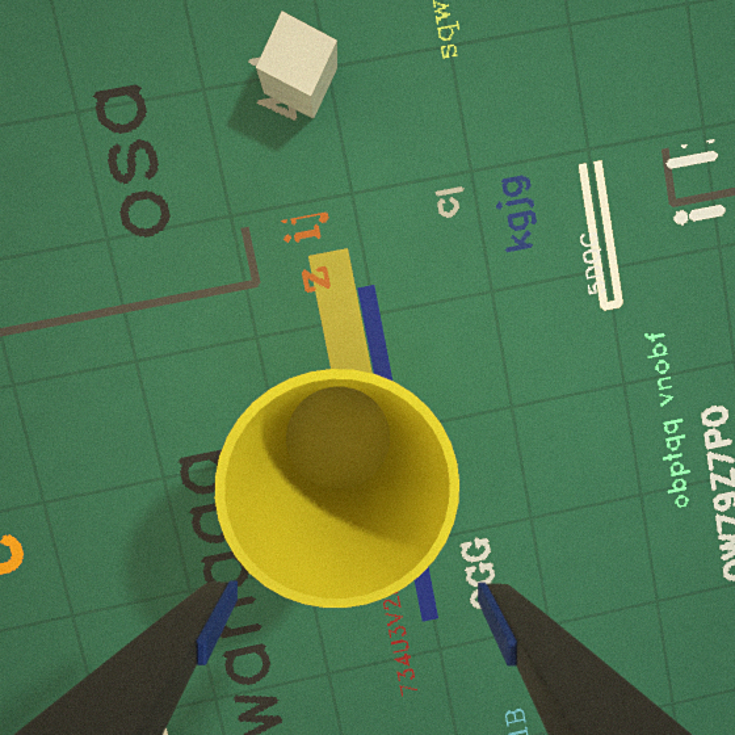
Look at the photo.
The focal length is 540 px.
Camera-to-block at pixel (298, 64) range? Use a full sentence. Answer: Along the camera's viewing axis, the block at pixel (298, 64) is 20.8 cm out.
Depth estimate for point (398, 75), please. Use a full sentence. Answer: Along the camera's viewing axis, point (398, 75) is 23.3 cm out.
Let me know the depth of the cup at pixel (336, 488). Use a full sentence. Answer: The cup at pixel (336, 488) sits 24.2 cm from the camera.
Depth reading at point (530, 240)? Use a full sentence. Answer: Looking through the camera, point (530, 240) is about 24.2 cm away.
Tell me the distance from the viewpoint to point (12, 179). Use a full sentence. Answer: Relative to the camera, point (12, 179) sits at a depth of 22.7 cm.
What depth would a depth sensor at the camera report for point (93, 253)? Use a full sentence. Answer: Measured from the camera, point (93, 253) is 23.2 cm away.
